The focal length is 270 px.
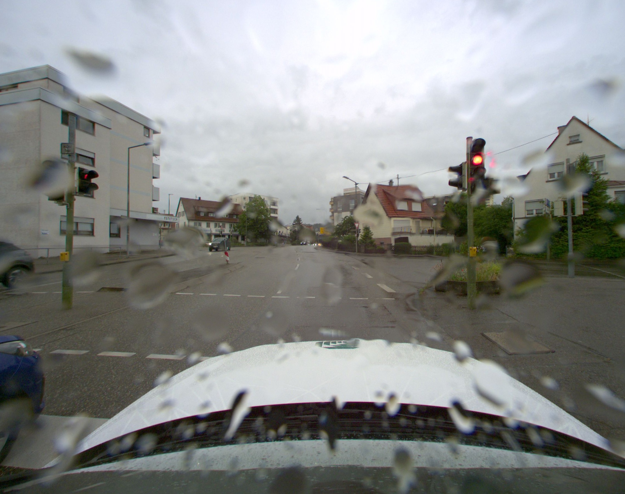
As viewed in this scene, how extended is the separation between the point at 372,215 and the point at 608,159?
73.6 feet

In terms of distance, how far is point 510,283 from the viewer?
7088 mm

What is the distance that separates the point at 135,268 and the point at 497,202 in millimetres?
33281

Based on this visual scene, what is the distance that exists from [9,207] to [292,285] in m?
26.6

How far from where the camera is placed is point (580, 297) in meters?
5.58

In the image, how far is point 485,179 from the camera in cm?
506

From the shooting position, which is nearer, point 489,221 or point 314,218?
point 489,221

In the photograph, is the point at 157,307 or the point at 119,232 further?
the point at 119,232

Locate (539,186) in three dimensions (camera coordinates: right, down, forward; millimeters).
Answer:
(19120, -4993, 20820)

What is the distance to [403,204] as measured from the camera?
33.3 meters

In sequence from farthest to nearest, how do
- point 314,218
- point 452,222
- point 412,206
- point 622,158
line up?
point 314,218
point 452,222
point 412,206
point 622,158

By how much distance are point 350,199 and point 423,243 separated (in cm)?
3462

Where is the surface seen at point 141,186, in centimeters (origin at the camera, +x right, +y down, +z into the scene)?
(-1919, -682, 3153)

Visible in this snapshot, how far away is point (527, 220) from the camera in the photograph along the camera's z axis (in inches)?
847

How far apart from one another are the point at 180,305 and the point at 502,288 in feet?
26.8

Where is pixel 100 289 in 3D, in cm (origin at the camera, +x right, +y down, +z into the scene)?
(-608, 118, 825)

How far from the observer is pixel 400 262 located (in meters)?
17.0

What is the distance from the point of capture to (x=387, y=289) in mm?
8098

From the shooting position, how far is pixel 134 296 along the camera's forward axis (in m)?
7.46

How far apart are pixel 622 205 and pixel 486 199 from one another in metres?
22.5

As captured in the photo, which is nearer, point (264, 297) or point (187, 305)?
point (187, 305)

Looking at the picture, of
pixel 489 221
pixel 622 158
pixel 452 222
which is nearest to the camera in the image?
pixel 622 158

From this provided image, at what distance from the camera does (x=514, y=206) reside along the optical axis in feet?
72.4
